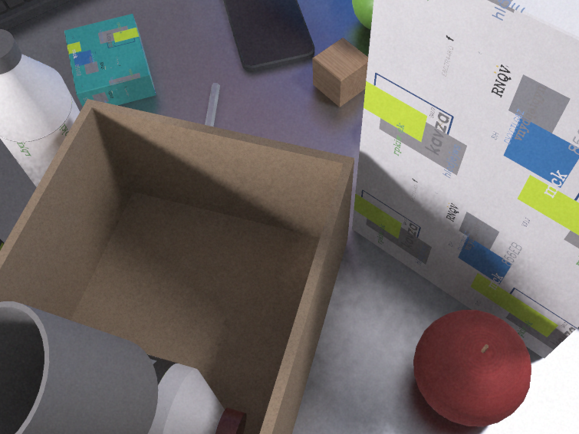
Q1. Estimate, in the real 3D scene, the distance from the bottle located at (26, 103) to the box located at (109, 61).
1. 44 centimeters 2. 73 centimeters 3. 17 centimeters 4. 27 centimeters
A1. 3

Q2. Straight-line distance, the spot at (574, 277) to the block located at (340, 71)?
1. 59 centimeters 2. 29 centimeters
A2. 2

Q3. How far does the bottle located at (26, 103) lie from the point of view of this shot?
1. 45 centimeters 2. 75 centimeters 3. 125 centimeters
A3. 1

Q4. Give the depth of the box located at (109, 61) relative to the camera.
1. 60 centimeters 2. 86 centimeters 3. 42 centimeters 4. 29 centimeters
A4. 1

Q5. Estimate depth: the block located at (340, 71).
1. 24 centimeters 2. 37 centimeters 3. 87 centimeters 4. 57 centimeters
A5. 4

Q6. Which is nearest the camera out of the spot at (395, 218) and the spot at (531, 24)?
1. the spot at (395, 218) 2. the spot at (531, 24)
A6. 2

